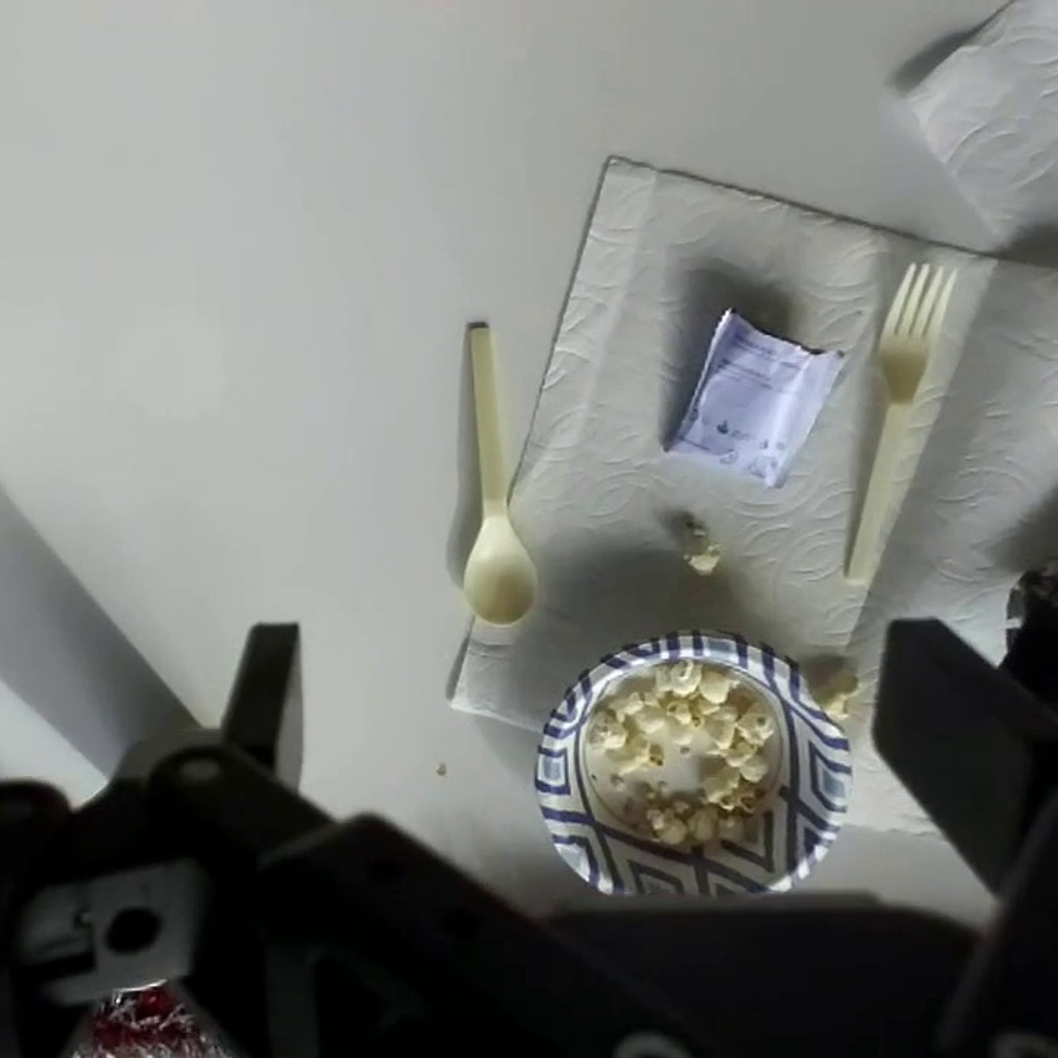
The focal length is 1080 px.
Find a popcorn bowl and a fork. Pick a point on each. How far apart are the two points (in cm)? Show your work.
Popcorn bowl: pixel (760, 857), depth ≈ 53.3 cm
Fork: pixel (904, 347), depth ≈ 49.2 cm
Gap in the image plane ≈ 25.1 cm
Depth gap = 53.3 - 49.2 = 4.1 cm
Straight-line distance = √(gap in the image plane² + depth gap²) = √(25.1² + 4.1²) = 25.4 cm
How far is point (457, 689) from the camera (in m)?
0.563
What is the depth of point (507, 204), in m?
0.501
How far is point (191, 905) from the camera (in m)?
0.114
